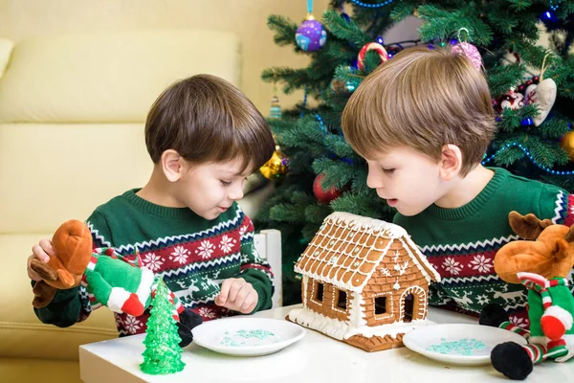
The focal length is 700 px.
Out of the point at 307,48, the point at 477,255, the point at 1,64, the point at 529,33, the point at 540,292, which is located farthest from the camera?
the point at 1,64

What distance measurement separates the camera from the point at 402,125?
1062mm

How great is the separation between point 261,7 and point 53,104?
2.84ft

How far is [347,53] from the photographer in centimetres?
196

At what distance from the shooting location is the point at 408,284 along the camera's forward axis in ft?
3.45

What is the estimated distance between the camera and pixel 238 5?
268cm

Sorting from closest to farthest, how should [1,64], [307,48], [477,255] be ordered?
[477,255] → [307,48] → [1,64]

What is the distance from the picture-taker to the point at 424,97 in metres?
1.07

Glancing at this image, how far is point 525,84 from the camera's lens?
65.2 inches

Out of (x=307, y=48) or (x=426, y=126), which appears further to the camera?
(x=307, y=48)

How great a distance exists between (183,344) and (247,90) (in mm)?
1839

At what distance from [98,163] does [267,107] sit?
773 mm

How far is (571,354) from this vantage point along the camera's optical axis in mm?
909

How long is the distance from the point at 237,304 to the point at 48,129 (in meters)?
1.37

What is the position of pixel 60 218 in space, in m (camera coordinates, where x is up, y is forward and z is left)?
(-0.09, 2.21, 0.72)

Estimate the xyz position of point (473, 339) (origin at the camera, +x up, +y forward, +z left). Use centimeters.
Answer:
(-22, 102, -27)

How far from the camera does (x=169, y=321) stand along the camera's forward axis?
36.7 inches

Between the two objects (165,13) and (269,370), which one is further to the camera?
(165,13)

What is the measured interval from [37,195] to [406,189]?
151 cm

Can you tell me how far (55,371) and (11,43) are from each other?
1393 millimetres

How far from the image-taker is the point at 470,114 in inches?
43.0

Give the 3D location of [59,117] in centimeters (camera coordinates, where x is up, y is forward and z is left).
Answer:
(25, 235, 77)

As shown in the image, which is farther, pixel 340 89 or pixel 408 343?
pixel 340 89
